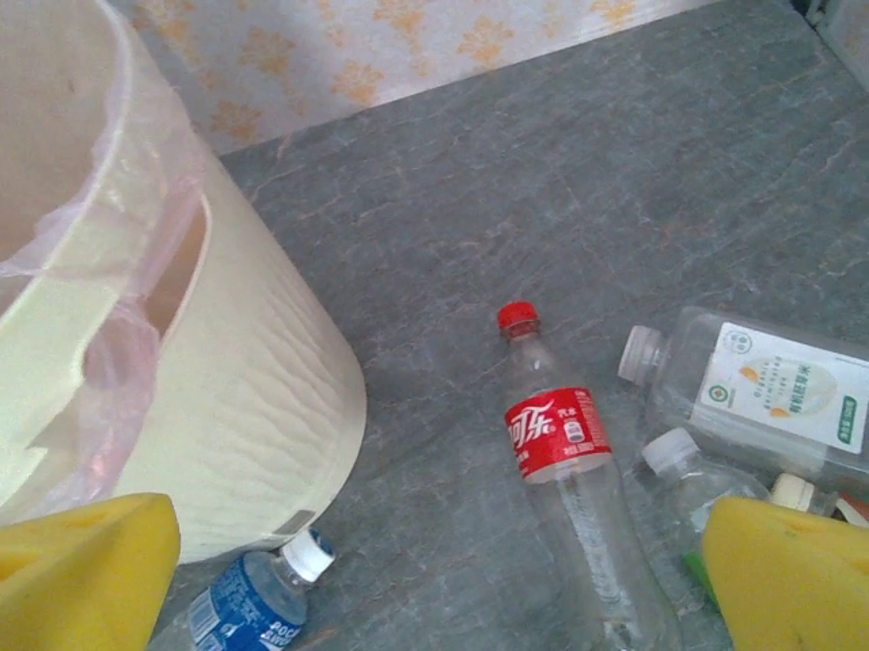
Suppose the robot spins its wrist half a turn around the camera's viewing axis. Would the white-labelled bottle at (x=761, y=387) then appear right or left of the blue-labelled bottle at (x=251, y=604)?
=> left
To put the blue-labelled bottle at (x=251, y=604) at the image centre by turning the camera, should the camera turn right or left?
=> left
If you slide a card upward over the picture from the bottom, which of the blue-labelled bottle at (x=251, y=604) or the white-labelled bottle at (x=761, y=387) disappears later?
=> the white-labelled bottle
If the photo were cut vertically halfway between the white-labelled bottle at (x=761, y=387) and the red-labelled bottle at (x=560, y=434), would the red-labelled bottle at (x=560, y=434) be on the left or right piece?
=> left
